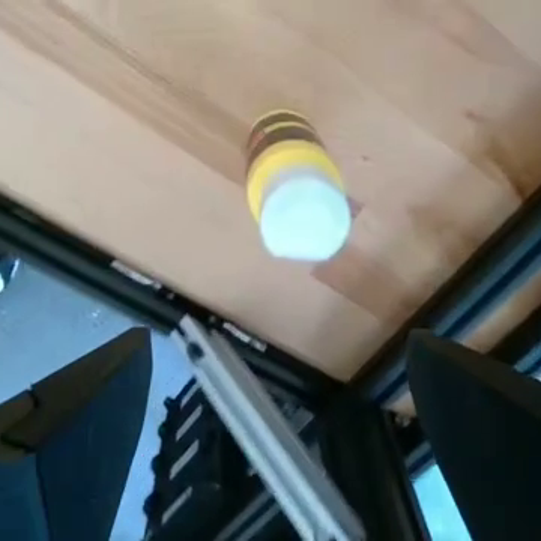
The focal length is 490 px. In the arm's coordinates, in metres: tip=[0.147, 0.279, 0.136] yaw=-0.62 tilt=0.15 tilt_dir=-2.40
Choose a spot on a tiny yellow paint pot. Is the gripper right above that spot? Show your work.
Tiny yellow paint pot: pixel (295, 184)
Spot straight below the gripper: (278, 261)
Gap right in the picture ≈ 0.004 m
Gap up in the picture ≈ 0.022 m
Picture right, in the arm's axes = (cos(yaw), sin(yaw)) = (cos(-0.62), sin(-0.62)) = (0.814, -0.581)
Picture up, in the arm's axes = (-sin(yaw), cos(yaw)) = (0.581, 0.814)
Move = gap right × picture right + gap up × picture up = 0.004 × (0.814, -0.581) + 0.022 × (0.581, 0.814) = (0.016, 0.016) m
Target = tip + move = (0.147, 0.279) + (0.016, 0.016) = (0.163, 0.295) m
Distance to move = √(0.016² + 0.016²) = 0.023 m
Lined up (within 0.02 m)? 0.023 ≥ 0.02, so no
